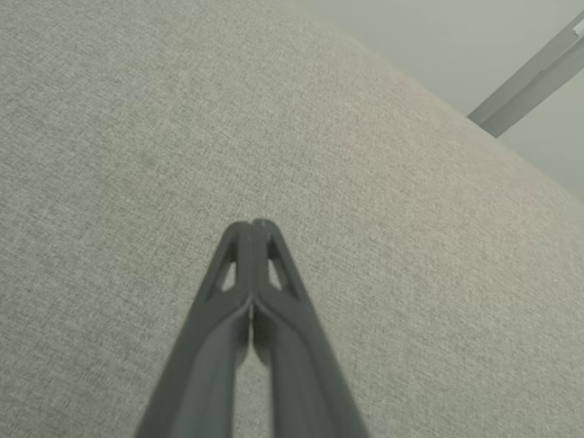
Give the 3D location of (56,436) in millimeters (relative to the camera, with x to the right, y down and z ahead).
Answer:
(-78, 73, 138)

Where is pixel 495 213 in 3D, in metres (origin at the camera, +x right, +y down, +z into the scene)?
(0.155, -0.005, 0.359)

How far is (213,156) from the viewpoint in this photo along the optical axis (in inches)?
9.03

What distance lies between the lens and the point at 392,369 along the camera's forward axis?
0.721 ft

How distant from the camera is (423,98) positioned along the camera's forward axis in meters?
0.444

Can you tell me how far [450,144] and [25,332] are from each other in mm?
358

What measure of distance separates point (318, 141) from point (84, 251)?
169 millimetres

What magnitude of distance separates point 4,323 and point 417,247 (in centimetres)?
22.3

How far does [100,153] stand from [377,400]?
0.170m

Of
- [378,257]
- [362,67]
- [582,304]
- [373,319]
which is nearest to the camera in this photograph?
[373,319]

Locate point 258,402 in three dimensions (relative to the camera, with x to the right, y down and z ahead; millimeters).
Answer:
(-14, 74, 178)

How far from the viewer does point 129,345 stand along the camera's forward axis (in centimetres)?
16.1

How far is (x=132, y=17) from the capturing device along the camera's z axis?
264mm

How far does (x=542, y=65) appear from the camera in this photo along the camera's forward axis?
74.6cm

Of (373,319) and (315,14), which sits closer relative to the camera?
(373,319)

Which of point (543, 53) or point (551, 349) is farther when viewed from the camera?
point (543, 53)

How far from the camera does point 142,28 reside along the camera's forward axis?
26.2 centimetres

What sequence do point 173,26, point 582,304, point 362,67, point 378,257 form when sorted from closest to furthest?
1. point 378,257
2. point 173,26
3. point 582,304
4. point 362,67

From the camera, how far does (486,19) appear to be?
0.710 m

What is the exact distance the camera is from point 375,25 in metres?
0.735

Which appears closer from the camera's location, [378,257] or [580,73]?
[378,257]

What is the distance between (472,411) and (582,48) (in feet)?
2.309

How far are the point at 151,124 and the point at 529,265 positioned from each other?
0.284 m
